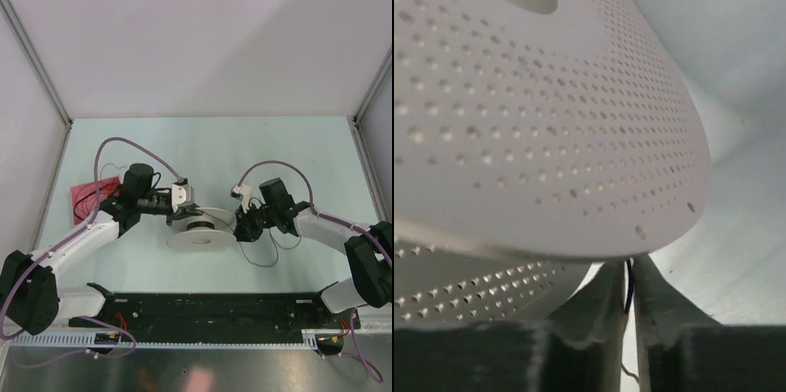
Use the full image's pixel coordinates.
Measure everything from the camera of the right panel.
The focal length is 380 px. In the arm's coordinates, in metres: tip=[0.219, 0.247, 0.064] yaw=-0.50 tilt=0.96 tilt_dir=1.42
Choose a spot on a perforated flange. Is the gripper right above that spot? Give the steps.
Perforated flange: at (513, 125)
Going straight down, the gripper lands at: (673, 239)
Error right in the picture ≈ 0.019 m (measured in the arm's xy plane; from this camera angle, the point appears left of the landing spot)
Error up in the picture ≈ 0.032 m
Picture right, in the arm's axes = (cos(yaw), sin(yaw)) = (cos(-0.50), sin(-0.50)) = (0.878, -0.479)
Picture up, in the arm's axes = (-sin(yaw), cos(yaw)) = (0.479, 0.878)
Move = error right · picture right + error up · picture up = 0.019 · (0.878, -0.479) + 0.032 · (0.479, 0.878) = (0.032, 0.019) m
Target = tip + move = (0.219, 0.247) + (0.032, 0.019) = (0.251, 0.266) m
Distance to move = √(0.032² + 0.019²) = 0.037 m
Lined up (within 0.02 m)? 0.037 ≥ 0.02, so no
